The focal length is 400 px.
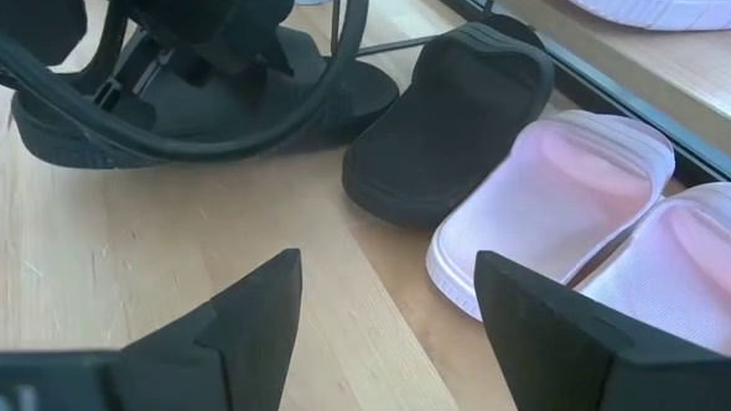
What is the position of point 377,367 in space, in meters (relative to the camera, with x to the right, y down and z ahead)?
(0.006, 0.090, 0.221)

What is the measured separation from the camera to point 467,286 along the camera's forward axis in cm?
22.9

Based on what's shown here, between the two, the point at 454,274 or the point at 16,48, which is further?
the point at 454,274

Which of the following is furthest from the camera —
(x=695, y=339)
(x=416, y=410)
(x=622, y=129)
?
(x=622, y=129)

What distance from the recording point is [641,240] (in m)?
0.269

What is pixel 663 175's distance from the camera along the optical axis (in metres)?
0.281

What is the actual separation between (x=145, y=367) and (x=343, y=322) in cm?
20.5

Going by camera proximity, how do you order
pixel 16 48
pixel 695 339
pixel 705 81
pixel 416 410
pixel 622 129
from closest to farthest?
pixel 16 48
pixel 705 81
pixel 416 410
pixel 695 339
pixel 622 129

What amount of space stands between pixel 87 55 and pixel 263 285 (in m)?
0.424

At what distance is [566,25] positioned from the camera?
0.172 meters

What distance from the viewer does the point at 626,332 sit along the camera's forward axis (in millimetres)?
63

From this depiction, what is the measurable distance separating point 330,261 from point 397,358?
0.074 metres

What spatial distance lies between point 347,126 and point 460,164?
0.093m

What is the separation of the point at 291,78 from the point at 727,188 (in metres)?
0.314

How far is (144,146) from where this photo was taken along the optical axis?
0.135 m

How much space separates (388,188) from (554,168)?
13.4cm

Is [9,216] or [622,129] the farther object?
[622,129]

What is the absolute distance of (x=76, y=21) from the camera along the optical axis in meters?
0.121

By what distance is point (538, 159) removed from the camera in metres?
0.308

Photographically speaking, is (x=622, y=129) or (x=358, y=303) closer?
(x=358, y=303)

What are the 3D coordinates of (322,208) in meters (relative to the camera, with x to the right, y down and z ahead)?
(-0.031, 0.002, 0.289)

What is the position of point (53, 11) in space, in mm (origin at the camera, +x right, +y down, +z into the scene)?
(-92, -57, 114)

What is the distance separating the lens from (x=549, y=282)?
0.274 feet
